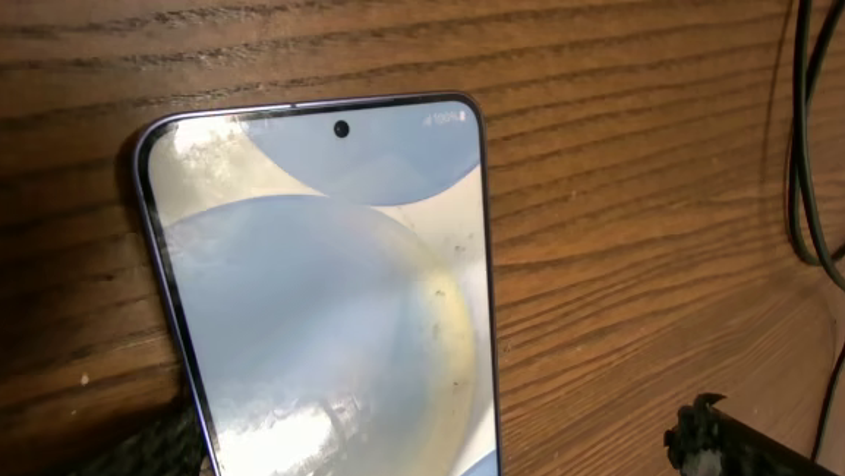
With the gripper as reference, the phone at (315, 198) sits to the left.
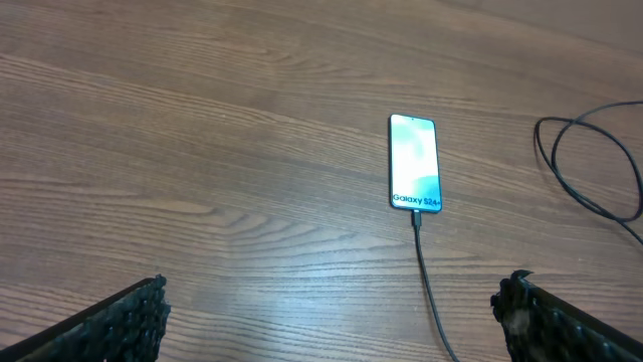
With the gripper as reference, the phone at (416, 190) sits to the right.
